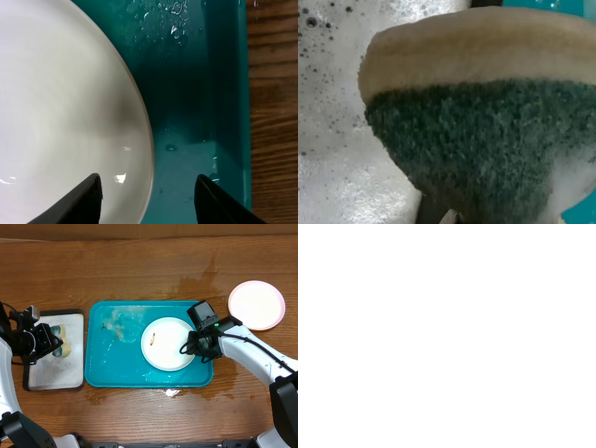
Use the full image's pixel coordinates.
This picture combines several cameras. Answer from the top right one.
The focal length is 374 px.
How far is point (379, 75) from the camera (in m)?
0.076
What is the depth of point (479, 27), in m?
0.075
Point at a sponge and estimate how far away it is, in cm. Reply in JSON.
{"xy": [511, 118], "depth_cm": 6.9}
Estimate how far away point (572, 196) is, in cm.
7.6
